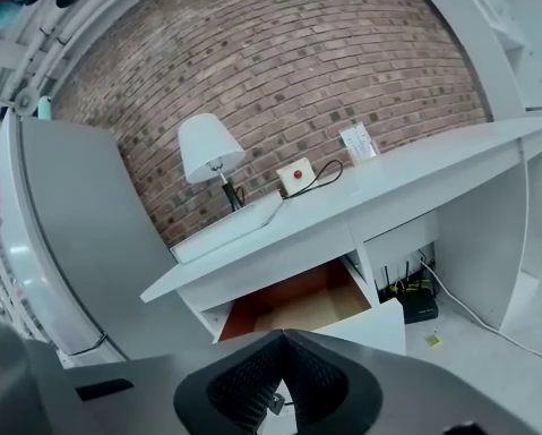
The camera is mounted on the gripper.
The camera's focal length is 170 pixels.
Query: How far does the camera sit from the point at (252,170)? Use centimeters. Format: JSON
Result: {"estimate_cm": 75.6}
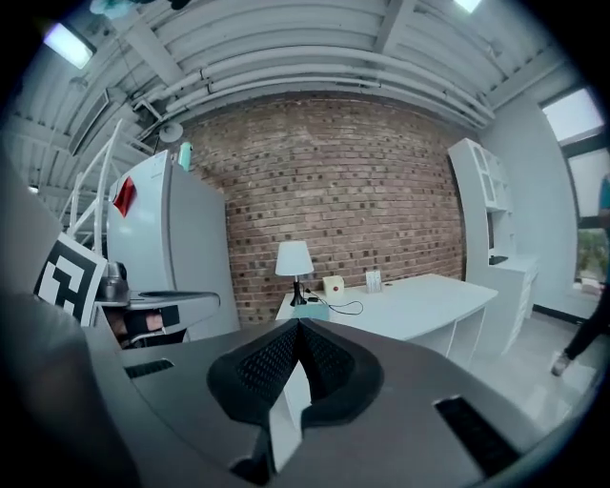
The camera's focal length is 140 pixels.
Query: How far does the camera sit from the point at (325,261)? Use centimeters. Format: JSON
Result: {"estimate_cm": 99.4}
